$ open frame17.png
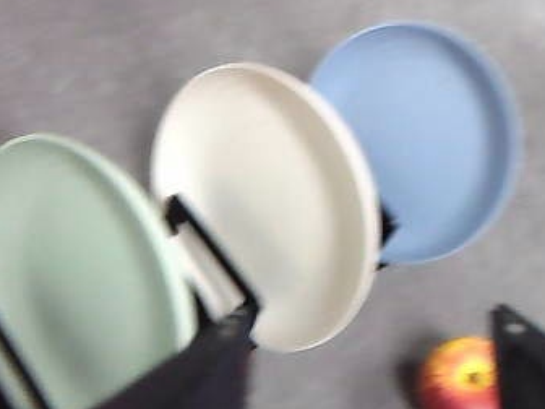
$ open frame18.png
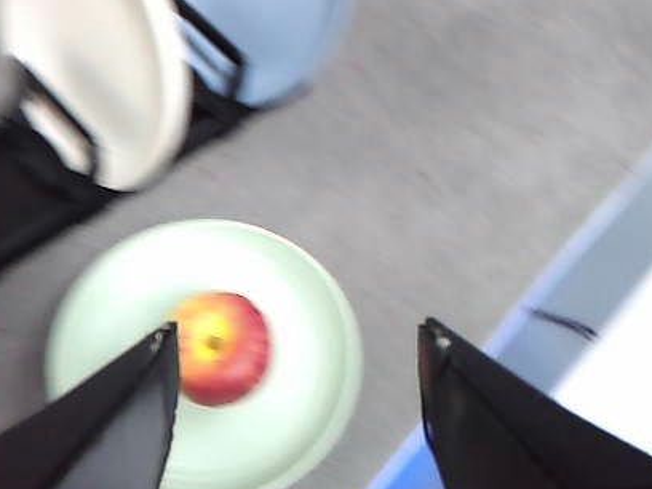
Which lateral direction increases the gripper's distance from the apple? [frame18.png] Right.
